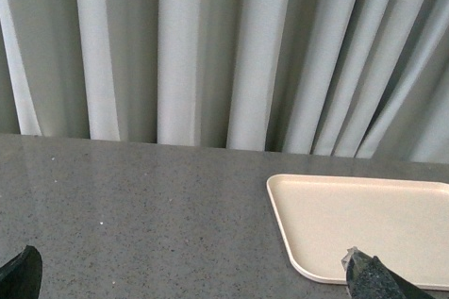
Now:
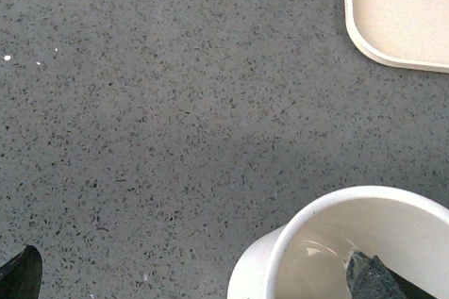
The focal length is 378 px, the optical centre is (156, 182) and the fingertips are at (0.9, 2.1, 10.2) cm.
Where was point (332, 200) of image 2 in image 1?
out of view
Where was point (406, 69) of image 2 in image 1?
[335, 284]
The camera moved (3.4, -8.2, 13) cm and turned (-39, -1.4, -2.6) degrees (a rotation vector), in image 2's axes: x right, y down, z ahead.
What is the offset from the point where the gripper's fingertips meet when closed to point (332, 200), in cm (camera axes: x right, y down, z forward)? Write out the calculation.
In image 1: out of view, so can't triangulate
Estimated depth ~ 13.7 cm
Right of the camera = (x - centre x) * depth / focal length = (332 - 156) * 13.7 / 378 = 6.4 cm
Down from the camera = (y - centre y) * depth / focal length = (200 - 182) * 13.7 / 378 = 0.7 cm
From the fingertips = (right, down, depth) - fingertips = (6.4, 0.7, 13.7) - (0.9, 2.1, 10.2) = (5.5, -1.4, 3.5) cm
Between the fingers? no
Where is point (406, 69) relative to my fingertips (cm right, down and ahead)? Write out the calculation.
In image 1: (335, 284)
Lens distortion: small
Without the rotation = (335, 284) rotated by (39, 1.4, 2.6) degrees = (357, 24)
Parallax in x = 357 - 406 = -49 px
Pixels from centre = 357 - 156 = 201 px
Depth = (focal length * move right - pixels from centre * move ahead) / parallax = (378 * 3.4 - 201 * 13) / (-49) = (1285.2 - 2613) / (-49) = -1327.8 / (-49) = 27.1 cm
Right of the camera ~ 18.1 cm
Down from the camera ~ -8.2 cm
From the fingertips = (right, down, depth) - fingertips = (18.1, -8.2, 27.1) - (0.9, 2.1, 10.2) = (17.2, -10.3, 16.9) cm
Between the fingers? no
